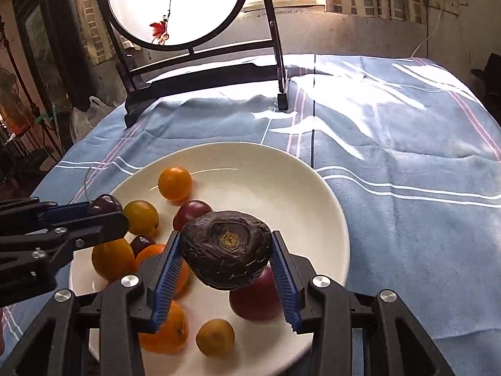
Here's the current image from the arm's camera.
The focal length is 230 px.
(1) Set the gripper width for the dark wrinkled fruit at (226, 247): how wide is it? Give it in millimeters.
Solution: ~43 mm.
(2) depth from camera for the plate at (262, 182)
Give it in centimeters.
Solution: ~23.9 cm.
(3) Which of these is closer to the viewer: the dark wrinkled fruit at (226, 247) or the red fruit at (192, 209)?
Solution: The dark wrinkled fruit.
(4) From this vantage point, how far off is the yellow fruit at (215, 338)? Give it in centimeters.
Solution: ~12.3 cm.
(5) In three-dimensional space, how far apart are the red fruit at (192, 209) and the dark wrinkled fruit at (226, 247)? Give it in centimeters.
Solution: ~9.7 cm.
